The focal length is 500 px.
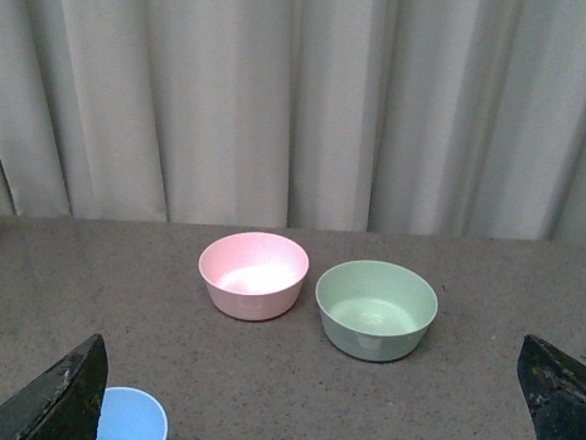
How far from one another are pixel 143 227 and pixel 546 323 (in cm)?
50.9

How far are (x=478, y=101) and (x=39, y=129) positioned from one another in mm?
563

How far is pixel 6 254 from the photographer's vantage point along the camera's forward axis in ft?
2.044

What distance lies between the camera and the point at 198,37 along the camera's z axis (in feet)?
1.897

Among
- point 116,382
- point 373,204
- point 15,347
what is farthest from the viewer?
point 373,204

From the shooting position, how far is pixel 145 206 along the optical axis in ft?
2.284

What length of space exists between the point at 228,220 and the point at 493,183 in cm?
36.9

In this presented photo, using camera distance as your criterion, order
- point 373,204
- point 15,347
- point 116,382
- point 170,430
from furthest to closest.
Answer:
point 373,204
point 15,347
point 116,382
point 170,430

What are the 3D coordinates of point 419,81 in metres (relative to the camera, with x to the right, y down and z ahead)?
(0.155, -0.171, 0.634)

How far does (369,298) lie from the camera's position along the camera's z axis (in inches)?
21.72

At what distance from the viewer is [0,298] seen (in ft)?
1.791

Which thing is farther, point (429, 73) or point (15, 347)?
point (429, 73)

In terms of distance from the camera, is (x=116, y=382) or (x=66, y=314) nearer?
(x=116, y=382)

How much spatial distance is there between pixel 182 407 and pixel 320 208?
36.0 centimetres

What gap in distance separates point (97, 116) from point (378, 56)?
0.349 meters

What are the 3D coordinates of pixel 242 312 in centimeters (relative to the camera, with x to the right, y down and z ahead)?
(-5.2, 9.5, 51.5)

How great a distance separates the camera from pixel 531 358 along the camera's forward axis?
99 mm

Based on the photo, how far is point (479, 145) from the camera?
0.683m

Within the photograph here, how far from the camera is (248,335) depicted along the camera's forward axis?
506 millimetres

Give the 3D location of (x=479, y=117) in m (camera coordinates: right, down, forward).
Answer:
(0.237, -0.130, 0.659)

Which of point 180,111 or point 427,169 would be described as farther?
point 427,169

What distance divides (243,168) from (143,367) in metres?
0.289

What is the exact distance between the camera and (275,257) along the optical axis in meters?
0.600
